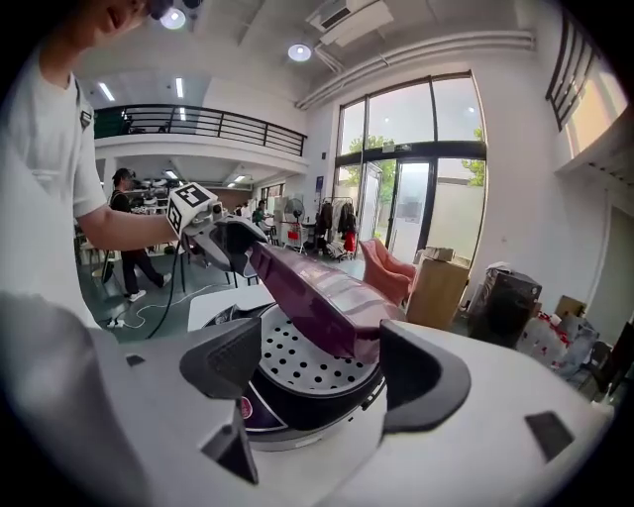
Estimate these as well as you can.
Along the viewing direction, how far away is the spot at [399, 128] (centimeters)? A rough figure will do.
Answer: Close to 250 cm.
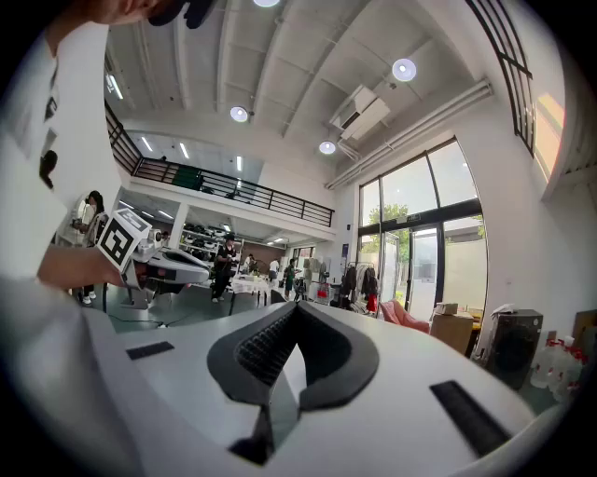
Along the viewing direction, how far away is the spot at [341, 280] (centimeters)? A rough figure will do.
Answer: Close to 430 cm.
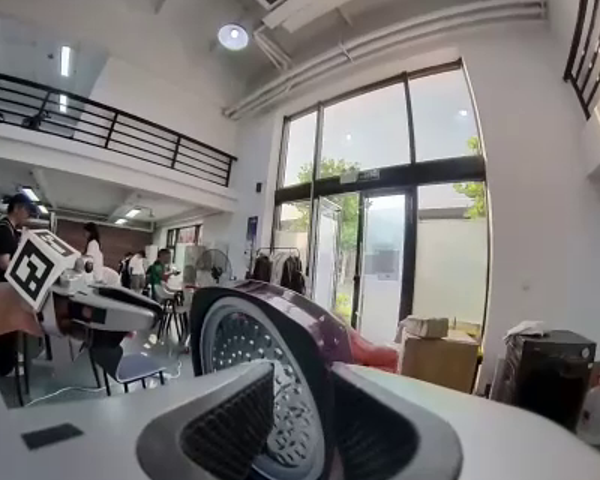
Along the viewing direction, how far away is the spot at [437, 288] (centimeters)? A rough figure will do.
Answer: Close to 249 cm.
